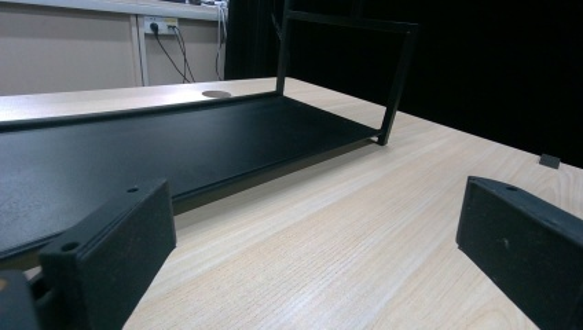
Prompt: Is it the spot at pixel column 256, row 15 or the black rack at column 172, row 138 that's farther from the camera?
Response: spot at pixel column 256, row 15

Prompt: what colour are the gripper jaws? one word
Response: Black

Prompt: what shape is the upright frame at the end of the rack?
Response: It's roughly rectangular, with an open middle.

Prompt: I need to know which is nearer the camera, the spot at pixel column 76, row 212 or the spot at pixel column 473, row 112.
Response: spot at pixel column 76, row 212

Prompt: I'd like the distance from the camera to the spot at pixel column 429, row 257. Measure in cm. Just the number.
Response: 20.9

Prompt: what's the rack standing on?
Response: It's standing on a table with a wood-grain top.

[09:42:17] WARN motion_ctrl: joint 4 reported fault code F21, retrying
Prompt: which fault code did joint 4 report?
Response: Joint 4 reported fault code F21.

